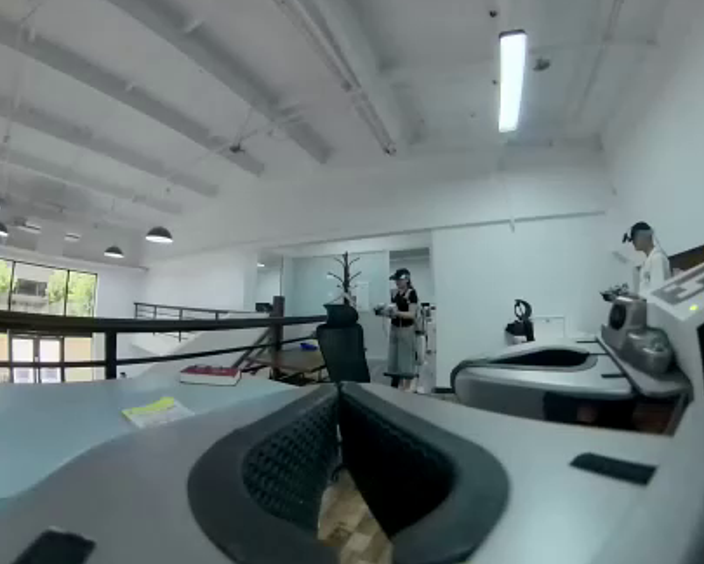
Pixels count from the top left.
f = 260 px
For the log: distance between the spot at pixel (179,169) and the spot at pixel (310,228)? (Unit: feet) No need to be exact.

Approx. 9 feet.

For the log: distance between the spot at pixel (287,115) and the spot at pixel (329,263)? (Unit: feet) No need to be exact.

Approx. 11 feet.

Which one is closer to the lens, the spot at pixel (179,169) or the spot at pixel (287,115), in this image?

The spot at pixel (287,115).

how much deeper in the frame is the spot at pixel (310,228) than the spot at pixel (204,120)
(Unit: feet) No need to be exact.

Approx. 4 feet.

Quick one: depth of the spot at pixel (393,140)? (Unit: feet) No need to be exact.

Approx. 11 feet.

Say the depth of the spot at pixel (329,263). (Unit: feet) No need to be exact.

Approx. 19 feet.

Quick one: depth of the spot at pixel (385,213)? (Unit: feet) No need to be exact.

Approx. 13 feet.

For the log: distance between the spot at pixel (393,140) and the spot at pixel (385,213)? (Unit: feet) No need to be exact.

Approx. 4 feet.

